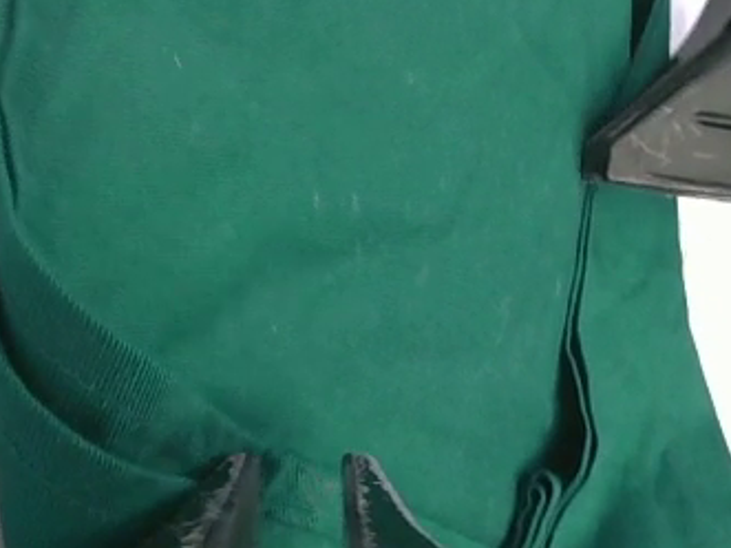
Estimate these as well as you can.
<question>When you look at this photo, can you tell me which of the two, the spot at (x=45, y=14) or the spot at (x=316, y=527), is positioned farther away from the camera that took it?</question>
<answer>the spot at (x=316, y=527)</answer>
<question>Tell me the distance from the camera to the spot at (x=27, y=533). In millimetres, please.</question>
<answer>approx. 111 millimeters</answer>
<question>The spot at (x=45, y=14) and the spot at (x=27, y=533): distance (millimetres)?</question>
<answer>approx. 68 millimeters</answer>
